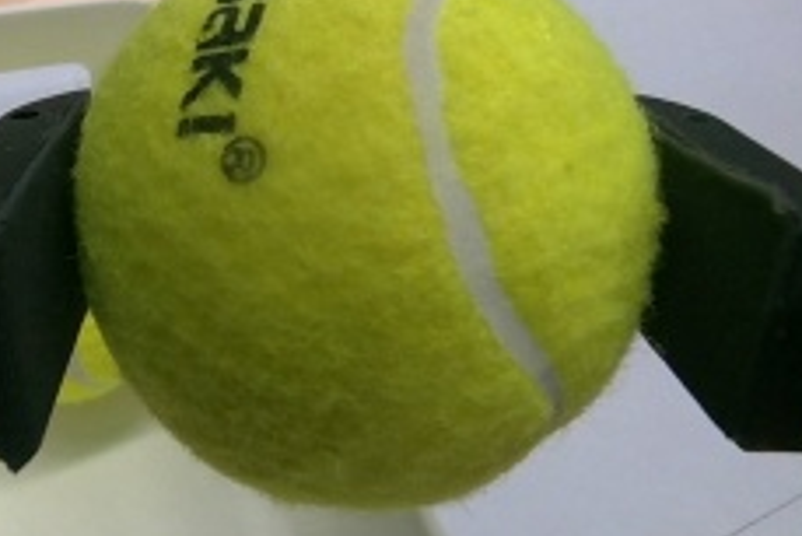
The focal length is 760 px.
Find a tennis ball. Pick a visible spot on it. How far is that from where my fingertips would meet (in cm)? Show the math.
Where the fingertips would meet: pixel (369, 254), depth ~ 11.2 cm
Tennis ball: pixel (369, 218), depth ~ 7.1 cm
Forward = object depth - fingertip depth = 7.1 - 11.2 = -4.1 cm
Right of the fingertips ~ -0.4 cm
Down from the fingertips ~ -0.6 cm
Distance = sqrt(forward**2 + right**2 + down**2) = sqrt((-4.1)**2 + (-0.4)**2 + (-0.6)**2) = 4.2 cm
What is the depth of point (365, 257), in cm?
7.1
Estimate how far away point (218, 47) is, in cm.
7.8
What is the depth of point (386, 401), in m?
0.073
